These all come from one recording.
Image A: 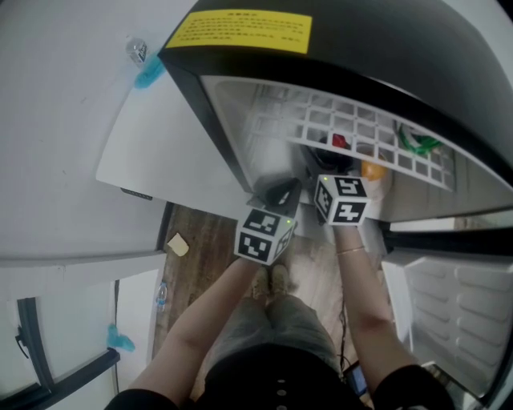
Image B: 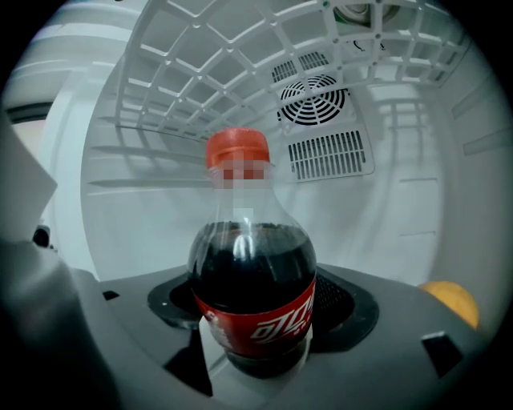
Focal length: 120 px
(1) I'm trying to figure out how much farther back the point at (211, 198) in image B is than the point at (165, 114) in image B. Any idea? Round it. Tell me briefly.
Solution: 10 cm.
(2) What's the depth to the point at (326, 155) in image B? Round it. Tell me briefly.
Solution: Around 12 cm.
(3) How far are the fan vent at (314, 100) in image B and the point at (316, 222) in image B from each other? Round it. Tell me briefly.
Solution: 15 cm
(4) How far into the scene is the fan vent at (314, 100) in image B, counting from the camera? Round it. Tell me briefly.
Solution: About 11 cm from the camera.
